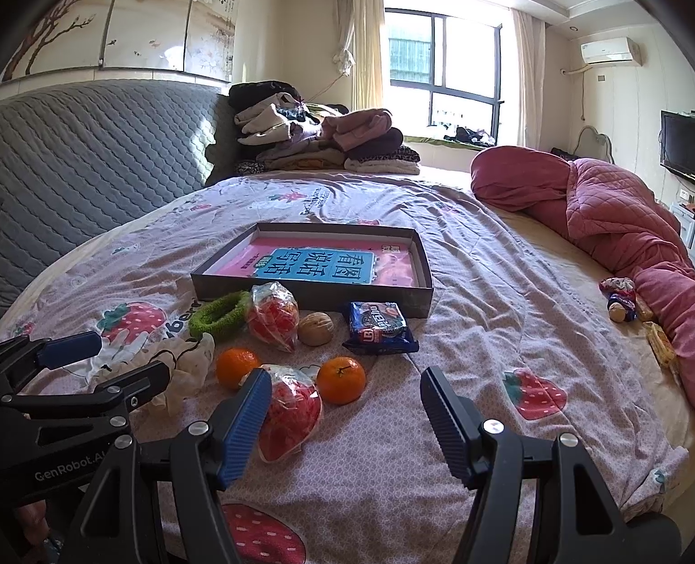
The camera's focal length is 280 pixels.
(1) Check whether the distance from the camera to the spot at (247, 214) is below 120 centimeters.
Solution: yes
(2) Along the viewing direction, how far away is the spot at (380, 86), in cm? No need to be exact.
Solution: 221 centimeters
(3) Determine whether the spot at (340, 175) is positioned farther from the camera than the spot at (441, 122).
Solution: no
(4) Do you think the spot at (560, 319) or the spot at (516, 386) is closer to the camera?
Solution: the spot at (516, 386)
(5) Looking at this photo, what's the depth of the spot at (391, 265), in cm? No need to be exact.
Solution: 41 centimeters
